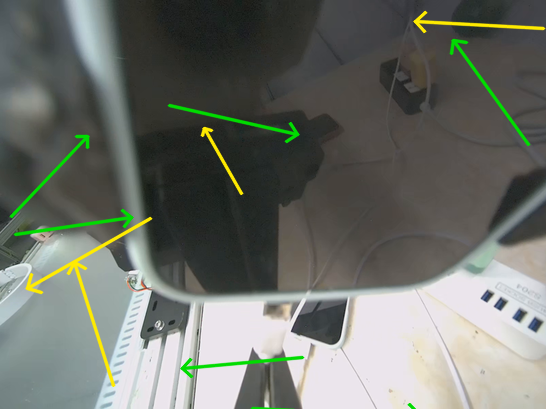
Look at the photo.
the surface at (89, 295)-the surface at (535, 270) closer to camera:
The surface at (535, 270).
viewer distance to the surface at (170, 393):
24.9 centimeters.
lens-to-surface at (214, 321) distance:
29.7 centimeters.
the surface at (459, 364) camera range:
19.5 centimeters.
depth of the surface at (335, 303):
25.1 centimeters.
